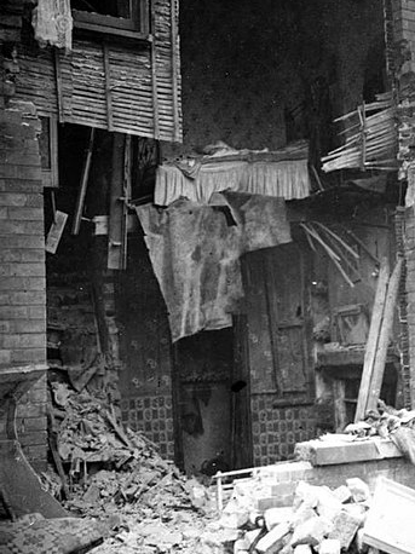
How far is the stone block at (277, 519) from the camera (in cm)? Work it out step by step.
Endpoints: (264, 522), (292, 510)
Actual size ≈ 24.0 cm
Size in the image = √((292 − 264)² + (522 − 510)²) = 30 px
Focal length ≈ 830 px
Distance = focal length × actual size / size in the image = 830 × 24.0 / 30 = 664.0 cm
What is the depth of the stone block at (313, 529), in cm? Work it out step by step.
Endpoints: (292, 546), (330, 523)
Actual size ≈ 33.6 cm
Size in the image = √((330 − 292)² + (546 − 523)²) = 44 px
Distance = focal length × actual size / size in the image = 830 × 33.6 / 44 = 633.8 cm
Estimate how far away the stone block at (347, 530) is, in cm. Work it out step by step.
Endpoints: (363, 509), (341, 548)
Actual size ≈ 34.0 cm
Size in the image = √((363 − 341)² + (548 − 509)²) = 45 px
Distance = focal length × actual size / size in the image = 830 × 34.0 / 45 = 627.1 cm
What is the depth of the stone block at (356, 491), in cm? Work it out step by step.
Endpoints: (357, 477), (357, 502)
Actual size ≈ 21.7 cm
Size in the image = 502 − 477 = 25 px
Distance = focal length × actual size / size in the image = 830 × 21.7 / 25 = 720.4 cm
